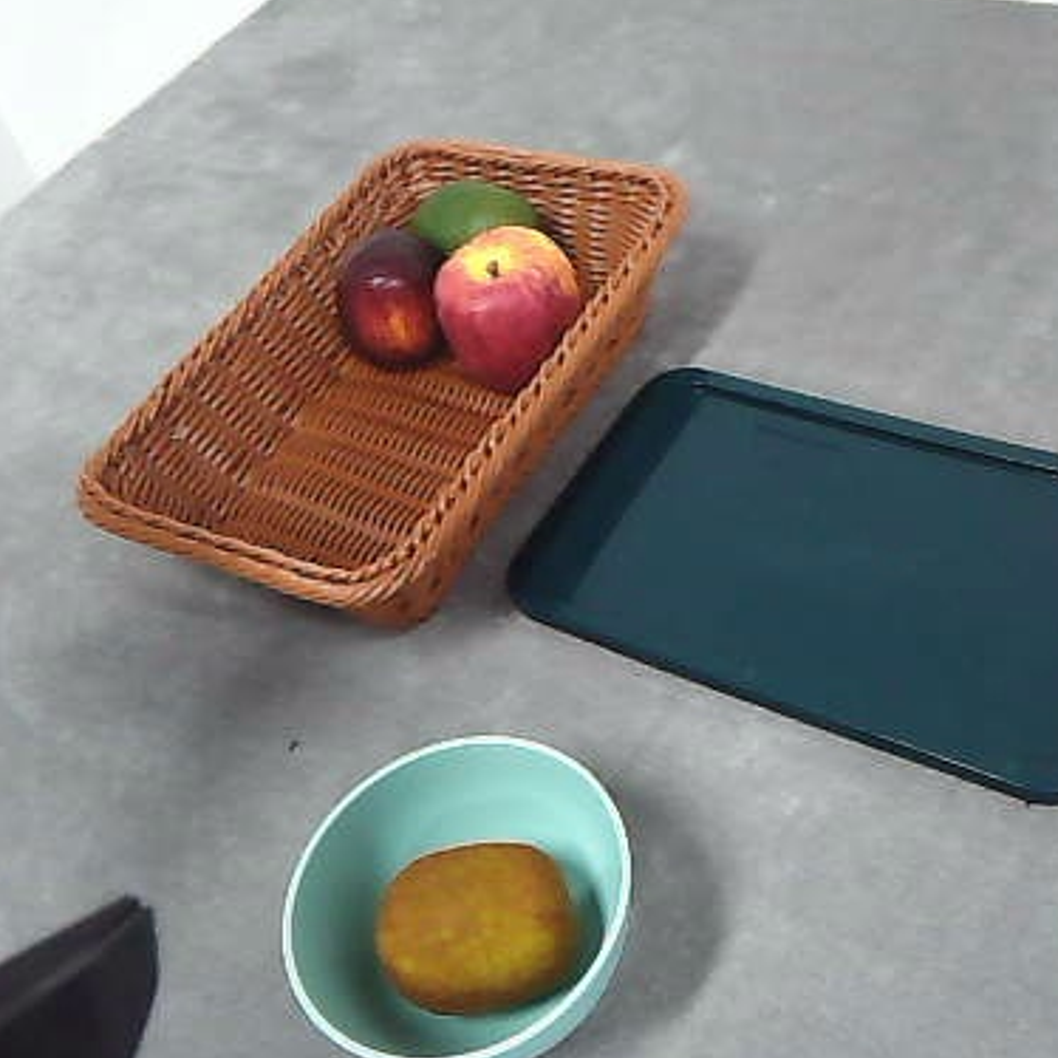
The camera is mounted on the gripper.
Q1. To get the teal-green bowl located at 332,946 out of the picture by the longest sideways route, do I slide it right or left?
A1. right

Q2. Suppose a life-size photo of the flat dark teal rectangular plate located at 861,570 is scaled to the real-world size of the dark maroon fruit located at 388,298. Does it get enlarged?
A2. no

Q3. A robot must reject the incorrect claim about distance to the camera. Which does it reject: the orange-yellow fruit is nearer or the green fruit located at 468,213 is nearer?
A3. the green fruit is nearer

Q4. Suppose another picture is butted against this photo's left edge. Is the flat dark teal rectangular plate located at 861,570 nearer that shared border than the opposite edge?
A4. no

